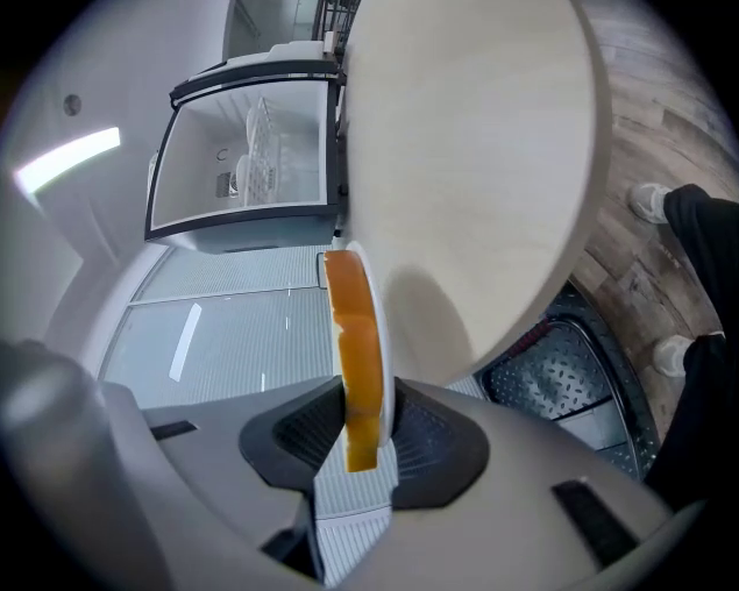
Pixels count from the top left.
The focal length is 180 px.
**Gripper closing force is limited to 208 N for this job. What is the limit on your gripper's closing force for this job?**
208 N

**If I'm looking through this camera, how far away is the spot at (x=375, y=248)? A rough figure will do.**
That's 22 centimetres.

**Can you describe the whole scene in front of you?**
Your gripper is holding a thin white object with an orange-yellow layer on one side, next to a pale tabletop with a rounded edge. Beyond the table are an open dark-rimmed container with a white interior and a ribbed, light-coloured surface. On the other side, someone in dark trousers and light shoes is on a wood-look floor, near a dark stool or step with a textured surface.

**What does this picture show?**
It shows your gripper's two dark fingertips holding an orange-and-white object beside a pale table in a bright room.

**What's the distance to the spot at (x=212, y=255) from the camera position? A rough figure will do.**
I'd say 114 centimetres.

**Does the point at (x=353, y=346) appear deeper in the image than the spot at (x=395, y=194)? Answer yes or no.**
no

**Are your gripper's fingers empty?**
No, they're holding something.

